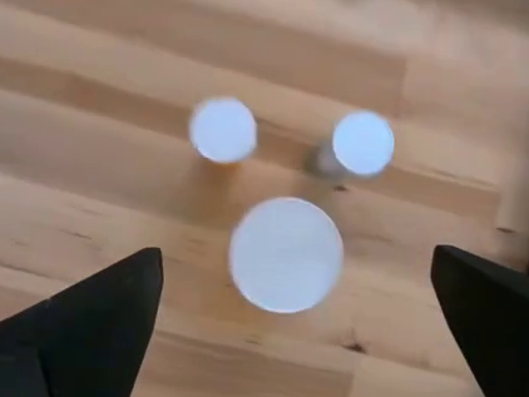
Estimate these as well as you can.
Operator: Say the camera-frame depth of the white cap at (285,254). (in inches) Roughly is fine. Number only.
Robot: 6
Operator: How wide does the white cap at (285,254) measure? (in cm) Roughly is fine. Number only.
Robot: 4
